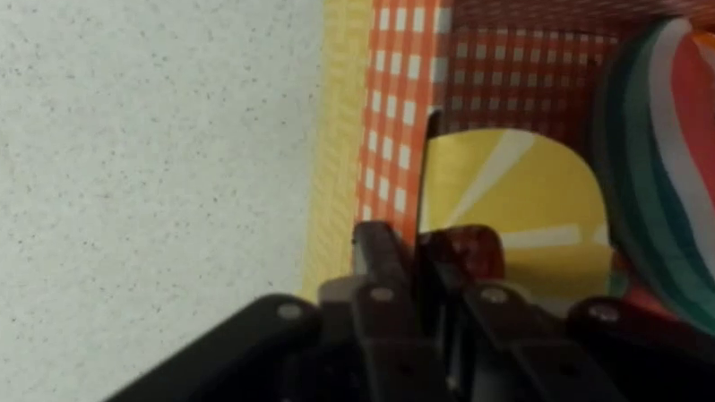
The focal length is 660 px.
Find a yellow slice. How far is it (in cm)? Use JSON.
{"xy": [510, 183], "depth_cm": 15.0}
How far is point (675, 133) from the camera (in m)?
0.22
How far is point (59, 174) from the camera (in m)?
0.31
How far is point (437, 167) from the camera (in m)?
0.15
